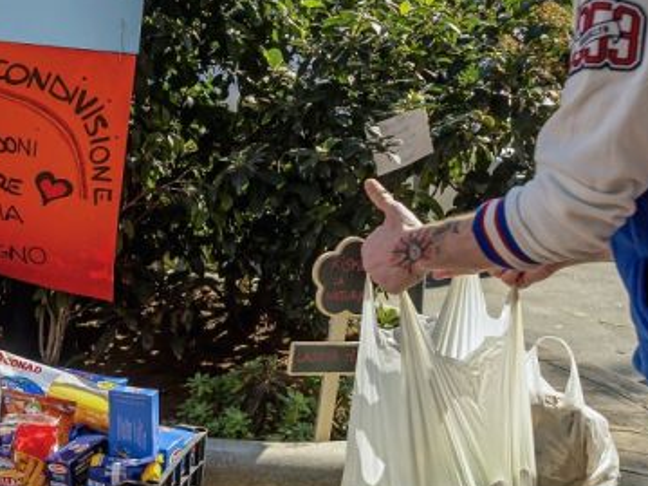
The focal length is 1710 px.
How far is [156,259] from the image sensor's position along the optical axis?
4434 millimetres

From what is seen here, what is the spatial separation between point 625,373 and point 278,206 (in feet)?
8.95

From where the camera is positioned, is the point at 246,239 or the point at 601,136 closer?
the point at 601,136

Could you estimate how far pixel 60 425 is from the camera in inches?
132

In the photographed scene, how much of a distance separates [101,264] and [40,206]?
21 centimetres

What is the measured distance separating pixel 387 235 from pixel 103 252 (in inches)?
52.5

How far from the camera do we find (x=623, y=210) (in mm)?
2617

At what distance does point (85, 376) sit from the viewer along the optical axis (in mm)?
3534

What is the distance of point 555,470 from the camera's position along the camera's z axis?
12.4ft

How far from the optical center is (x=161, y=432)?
3.43m

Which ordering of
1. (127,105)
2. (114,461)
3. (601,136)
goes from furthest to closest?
(127,105)
(114,461)
(601,136)

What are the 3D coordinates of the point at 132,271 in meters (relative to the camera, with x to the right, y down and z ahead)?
(-0.49, 0.07, 4.38)

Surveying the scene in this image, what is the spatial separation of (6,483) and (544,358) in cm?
322

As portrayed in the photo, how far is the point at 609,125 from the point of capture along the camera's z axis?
2.56 metres

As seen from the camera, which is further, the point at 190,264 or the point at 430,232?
the point at 190,264

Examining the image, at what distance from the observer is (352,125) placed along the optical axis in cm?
419

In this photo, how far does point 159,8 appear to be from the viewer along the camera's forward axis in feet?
14.0

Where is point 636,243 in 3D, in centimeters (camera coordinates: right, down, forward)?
(47, 0, 270)

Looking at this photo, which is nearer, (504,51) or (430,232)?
(430,232)

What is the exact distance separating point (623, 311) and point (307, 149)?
3733 mm

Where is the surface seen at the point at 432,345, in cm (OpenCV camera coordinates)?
(21, 20, 345)

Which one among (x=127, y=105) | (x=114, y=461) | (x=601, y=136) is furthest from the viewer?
(x=127, y=105)

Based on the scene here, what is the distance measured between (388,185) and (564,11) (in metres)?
0.60
